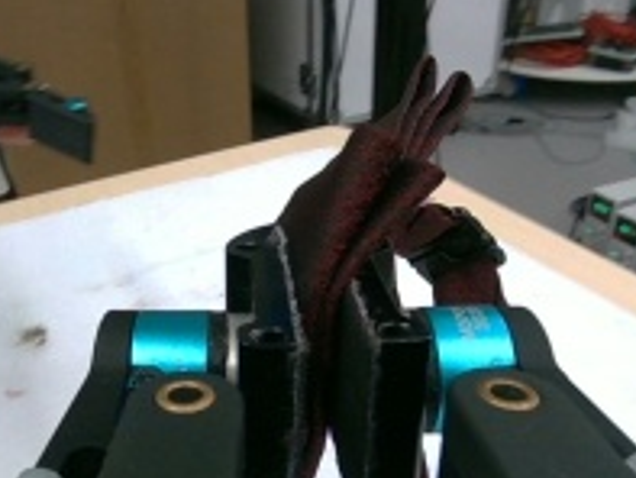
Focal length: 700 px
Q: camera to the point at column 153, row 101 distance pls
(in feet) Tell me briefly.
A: Depth: 7 ft.
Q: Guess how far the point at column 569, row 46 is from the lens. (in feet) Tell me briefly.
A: 10 ft or so.
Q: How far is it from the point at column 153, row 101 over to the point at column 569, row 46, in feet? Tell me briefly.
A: Roughly 6 ft in a straight line.
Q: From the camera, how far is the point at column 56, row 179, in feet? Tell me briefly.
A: Looks like 6 ft.
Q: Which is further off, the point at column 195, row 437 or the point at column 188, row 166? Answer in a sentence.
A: I'd go with the point at column 188, row 166.
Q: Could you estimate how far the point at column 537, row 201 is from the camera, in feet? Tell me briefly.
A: Somewhere near 7 ft.
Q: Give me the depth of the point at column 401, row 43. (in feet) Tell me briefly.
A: Somewhere near 5 ft.
